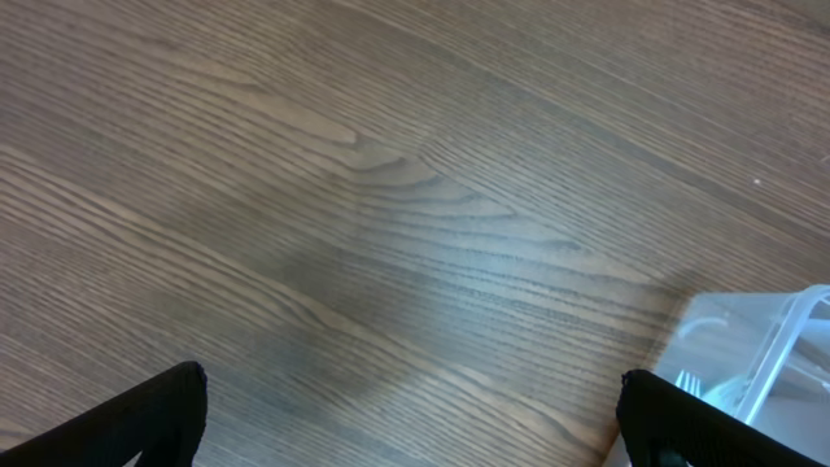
Relative to where the hand is now, is the container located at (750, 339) left or right? Answer: Right
What depth does the camera see the container at? In cm, please. Round it. Answer: About 24cm
